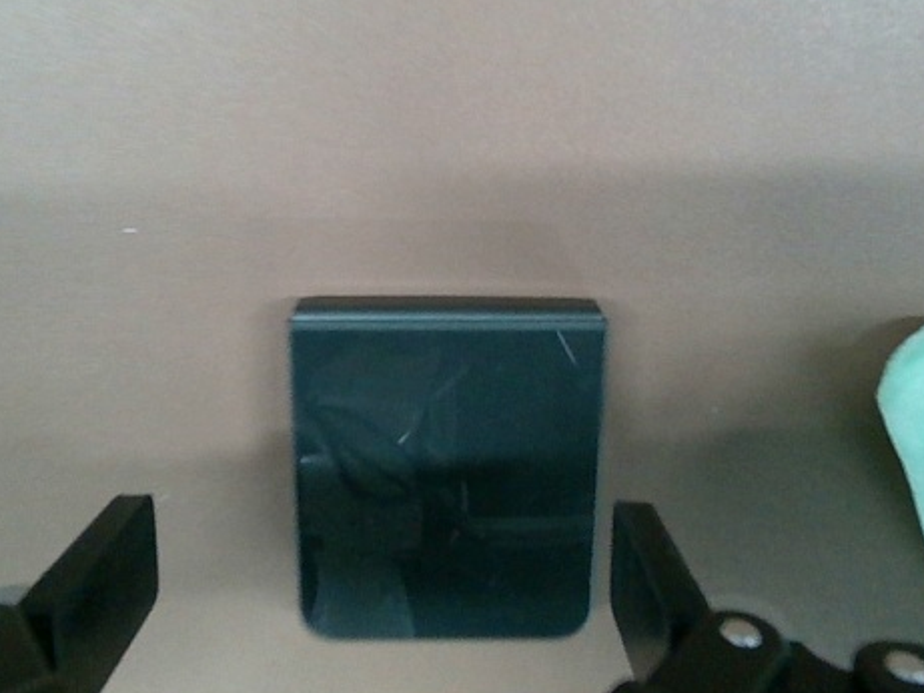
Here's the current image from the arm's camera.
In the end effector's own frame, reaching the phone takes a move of 1.2 centimeters right, 0.6 centimeters up and 1.4 centimeters forward.
